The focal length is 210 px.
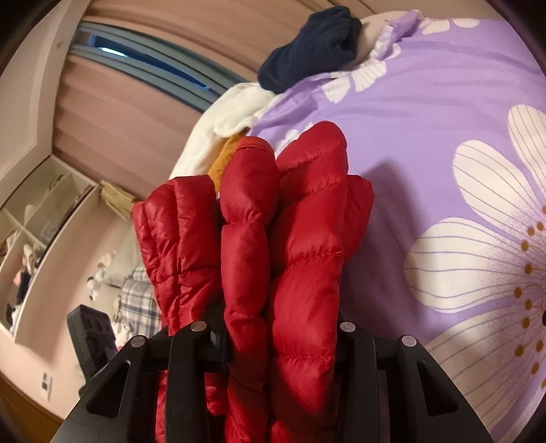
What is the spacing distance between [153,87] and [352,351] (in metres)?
1.437

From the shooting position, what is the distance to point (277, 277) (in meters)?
0.095

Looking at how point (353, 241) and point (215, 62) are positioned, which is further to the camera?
point (215, 62)

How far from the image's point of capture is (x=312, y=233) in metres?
0.086

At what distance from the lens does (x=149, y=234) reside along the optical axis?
0.373ft

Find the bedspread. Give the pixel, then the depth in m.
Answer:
[427,153], 0.126 m

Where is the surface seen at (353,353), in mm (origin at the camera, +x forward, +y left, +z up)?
(68, -31, -45)

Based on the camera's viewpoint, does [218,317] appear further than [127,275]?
No

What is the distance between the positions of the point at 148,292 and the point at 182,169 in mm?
673

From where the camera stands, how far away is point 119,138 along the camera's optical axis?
1078 mm

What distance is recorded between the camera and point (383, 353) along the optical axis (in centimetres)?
7.0

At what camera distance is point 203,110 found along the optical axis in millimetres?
1036

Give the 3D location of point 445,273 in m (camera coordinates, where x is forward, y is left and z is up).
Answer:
(0.090, -0.099, -0.022)

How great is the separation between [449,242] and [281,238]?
0.101 metres

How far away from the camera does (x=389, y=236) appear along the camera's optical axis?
0.137 meters

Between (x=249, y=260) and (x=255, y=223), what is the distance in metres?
0.016

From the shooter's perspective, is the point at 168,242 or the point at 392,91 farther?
the point at 392,91

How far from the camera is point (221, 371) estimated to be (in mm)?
71
